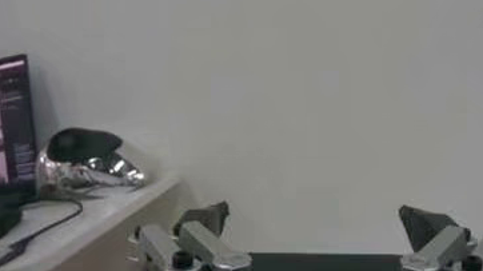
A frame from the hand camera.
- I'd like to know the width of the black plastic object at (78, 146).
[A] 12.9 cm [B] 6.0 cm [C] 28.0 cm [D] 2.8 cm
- B
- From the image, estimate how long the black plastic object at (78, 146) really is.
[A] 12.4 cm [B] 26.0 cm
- A
